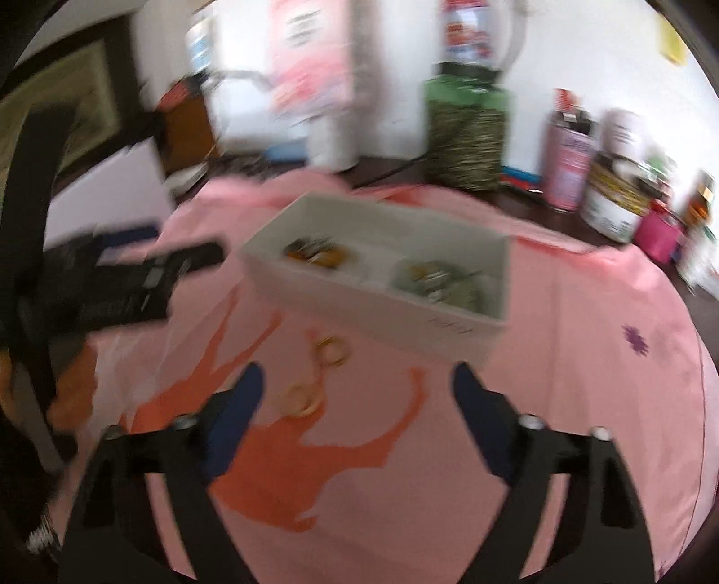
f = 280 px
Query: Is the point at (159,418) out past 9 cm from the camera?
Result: yes
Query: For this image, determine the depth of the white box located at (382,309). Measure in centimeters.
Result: 15.7
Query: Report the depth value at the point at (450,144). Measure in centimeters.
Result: 30.2
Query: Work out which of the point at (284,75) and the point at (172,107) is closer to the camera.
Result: point at (284,75)
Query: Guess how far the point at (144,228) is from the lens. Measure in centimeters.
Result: 17.4
